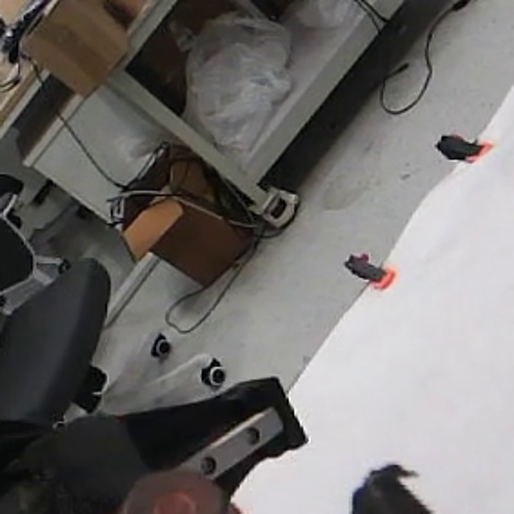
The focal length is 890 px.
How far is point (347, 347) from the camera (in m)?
0.72
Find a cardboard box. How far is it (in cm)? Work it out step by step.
Position in the image: (75, 42)
Edges: (46, 12), (114, 66)
Size in pixels = sqrt((114 - 46)^2 + (66 - 12)^2) = 87 px
Actual size: about 21.6 cm
Distance from the camera = focal length * actual size / size in pixels = 890 * 21.6 / 87 = 221.0 cm
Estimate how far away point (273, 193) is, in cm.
263.6
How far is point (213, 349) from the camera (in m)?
2.50
